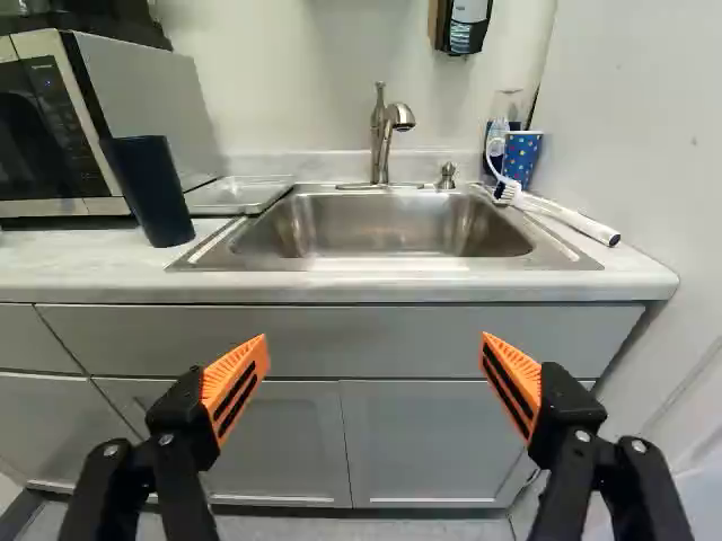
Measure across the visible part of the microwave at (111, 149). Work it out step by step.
Real size ≈ 30.8 cm
Edge pixels: (111, 38), (111, 214)
Size in the image = 214 - 38 = 176 px
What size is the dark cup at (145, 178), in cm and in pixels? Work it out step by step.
Real size ≈ 16.8 cm
Edge pixels: (133, 137), (167, 246)
Size in the image = √((167 - 133)² + (246 - 137)²) = 114 px
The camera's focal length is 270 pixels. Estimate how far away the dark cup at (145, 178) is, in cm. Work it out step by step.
Distance = focal length · real size / size in the image = 270 · 16.8 / 114 = 39.8 cm
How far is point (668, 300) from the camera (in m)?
0.365
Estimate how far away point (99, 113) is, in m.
0.440
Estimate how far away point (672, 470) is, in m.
0.337
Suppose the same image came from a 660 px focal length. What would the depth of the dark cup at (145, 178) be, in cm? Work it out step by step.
Distance = focal length · real size / size in the image = 660 · 16.8 / 114 = 97.3 cm
